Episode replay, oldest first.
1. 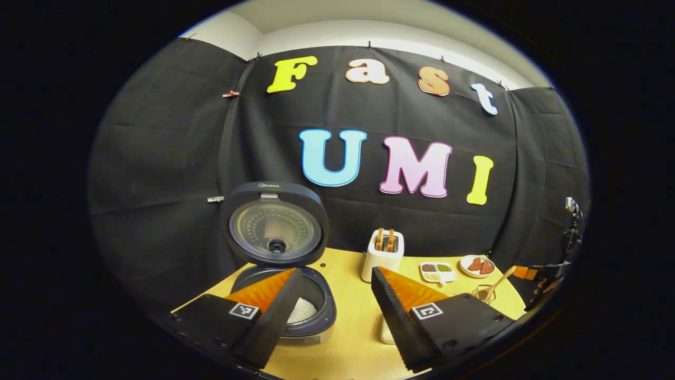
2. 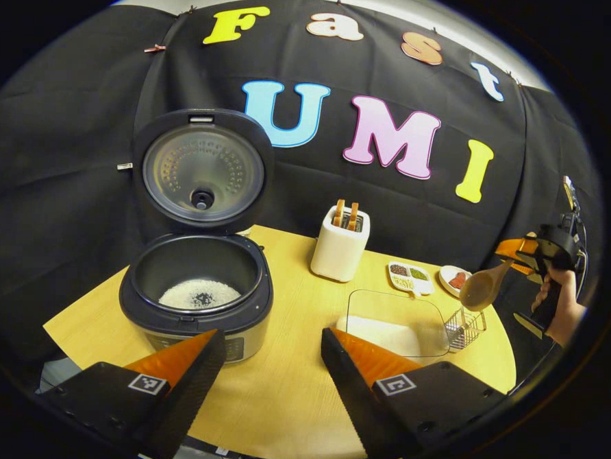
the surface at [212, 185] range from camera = 33.8 centimeters.
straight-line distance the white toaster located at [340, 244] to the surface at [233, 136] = 36.1 centimeters.
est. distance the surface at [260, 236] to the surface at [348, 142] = 48.5 centimeters.
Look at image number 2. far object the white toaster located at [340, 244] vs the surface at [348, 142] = The surface at [348, 142].
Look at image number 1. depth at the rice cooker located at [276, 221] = 32.6 centimeters.
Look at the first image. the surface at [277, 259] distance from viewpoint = 36.8 centimeters.
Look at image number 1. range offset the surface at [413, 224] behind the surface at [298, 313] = 41.5 centimeters.
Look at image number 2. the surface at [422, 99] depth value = 59.2 centimeters.
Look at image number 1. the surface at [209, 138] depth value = 67.8 centimeters.
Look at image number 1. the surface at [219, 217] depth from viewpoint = 81.3 centimeters.
